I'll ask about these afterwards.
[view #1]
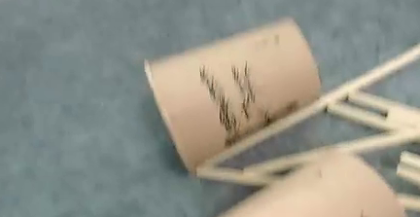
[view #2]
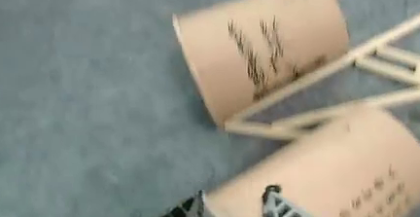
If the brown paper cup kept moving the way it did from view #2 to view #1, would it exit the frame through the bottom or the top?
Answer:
the bottom
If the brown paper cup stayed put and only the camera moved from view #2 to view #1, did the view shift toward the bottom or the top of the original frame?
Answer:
the top
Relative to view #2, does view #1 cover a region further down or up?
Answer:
up
